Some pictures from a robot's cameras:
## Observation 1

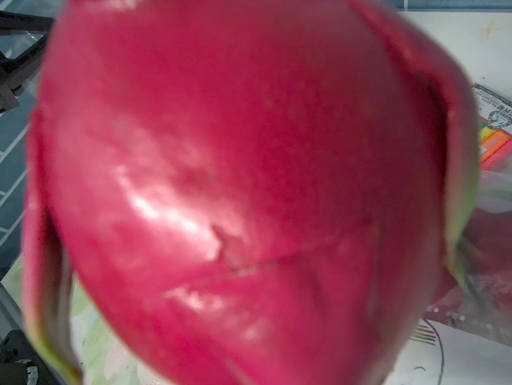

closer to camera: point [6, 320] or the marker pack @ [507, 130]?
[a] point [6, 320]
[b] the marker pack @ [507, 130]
b

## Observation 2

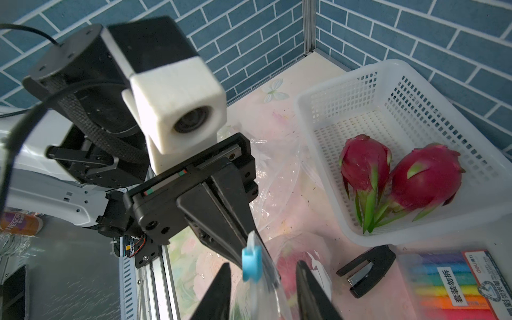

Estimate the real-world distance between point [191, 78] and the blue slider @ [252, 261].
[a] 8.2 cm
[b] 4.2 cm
a

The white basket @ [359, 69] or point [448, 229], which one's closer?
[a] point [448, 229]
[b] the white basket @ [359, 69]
a

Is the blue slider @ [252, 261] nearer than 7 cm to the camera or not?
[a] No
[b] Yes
a

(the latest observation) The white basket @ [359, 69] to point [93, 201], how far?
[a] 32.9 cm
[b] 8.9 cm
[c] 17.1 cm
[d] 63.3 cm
d

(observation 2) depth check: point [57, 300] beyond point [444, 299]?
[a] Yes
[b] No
a

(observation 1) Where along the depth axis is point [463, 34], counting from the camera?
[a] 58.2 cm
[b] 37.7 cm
b

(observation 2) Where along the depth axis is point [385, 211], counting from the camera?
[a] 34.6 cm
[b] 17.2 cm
a

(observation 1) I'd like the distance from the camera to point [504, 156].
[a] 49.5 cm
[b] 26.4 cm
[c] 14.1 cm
b

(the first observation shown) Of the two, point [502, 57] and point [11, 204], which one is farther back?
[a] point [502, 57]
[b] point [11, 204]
b

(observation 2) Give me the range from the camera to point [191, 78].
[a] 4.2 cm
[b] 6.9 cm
b

